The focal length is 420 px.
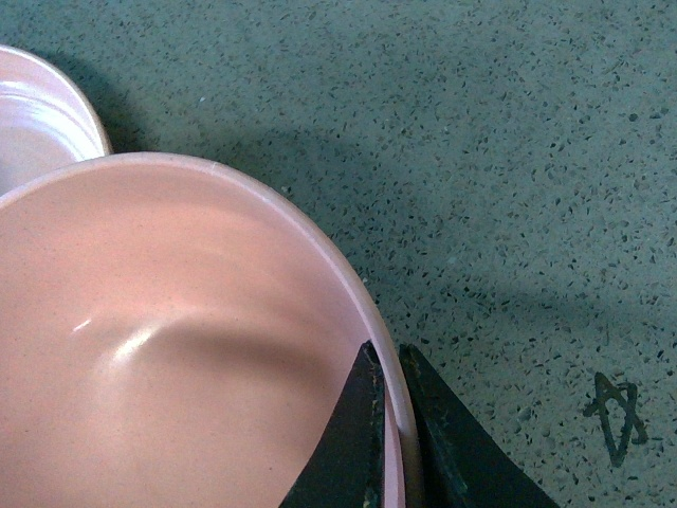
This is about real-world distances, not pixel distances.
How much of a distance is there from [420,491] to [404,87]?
0.535ft

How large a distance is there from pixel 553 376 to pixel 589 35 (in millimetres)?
143

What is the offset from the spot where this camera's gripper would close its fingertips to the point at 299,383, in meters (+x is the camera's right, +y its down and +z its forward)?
(-0.020, 0.015, 0.025)

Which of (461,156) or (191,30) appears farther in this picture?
(191,30)

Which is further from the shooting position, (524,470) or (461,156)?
(461,156)

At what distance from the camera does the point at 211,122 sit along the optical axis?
196mm

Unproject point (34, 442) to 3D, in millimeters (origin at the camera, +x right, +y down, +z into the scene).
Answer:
(-92, 56, 126)

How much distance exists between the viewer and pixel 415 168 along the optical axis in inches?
6.86

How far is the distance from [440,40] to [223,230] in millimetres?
139

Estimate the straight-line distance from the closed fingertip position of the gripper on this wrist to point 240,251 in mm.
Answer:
47

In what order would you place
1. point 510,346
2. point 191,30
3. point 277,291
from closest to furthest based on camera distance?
1. point 277,291
2. point 510,346
3. point 191,30

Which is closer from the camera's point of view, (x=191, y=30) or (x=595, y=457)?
(x=595, y=457)

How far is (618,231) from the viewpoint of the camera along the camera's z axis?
154 millimetres

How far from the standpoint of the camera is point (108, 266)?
0.412 feet

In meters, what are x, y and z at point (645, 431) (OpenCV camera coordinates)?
(0.100, 0.056, 0.136)

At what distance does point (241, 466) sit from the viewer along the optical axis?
0.12 m

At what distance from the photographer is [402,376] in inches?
3.25

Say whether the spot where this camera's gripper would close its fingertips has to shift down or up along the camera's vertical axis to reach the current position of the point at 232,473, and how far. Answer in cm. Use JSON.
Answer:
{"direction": "down", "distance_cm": 4.1}

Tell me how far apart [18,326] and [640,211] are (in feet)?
0.70

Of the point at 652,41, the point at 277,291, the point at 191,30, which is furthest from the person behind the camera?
the point at 191,30

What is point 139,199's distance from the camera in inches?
4.20

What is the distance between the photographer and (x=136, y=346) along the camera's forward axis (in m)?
0.14

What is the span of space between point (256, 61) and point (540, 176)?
13.8 centimetres

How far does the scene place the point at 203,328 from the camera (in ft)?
0.44

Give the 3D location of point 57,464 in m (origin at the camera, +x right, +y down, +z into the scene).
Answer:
(-0.085, 0.062, 0.127)

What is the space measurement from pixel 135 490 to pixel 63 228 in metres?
0.08

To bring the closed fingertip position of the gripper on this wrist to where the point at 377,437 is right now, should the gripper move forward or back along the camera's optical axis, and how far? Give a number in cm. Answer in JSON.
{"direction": "back", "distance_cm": 3.0}
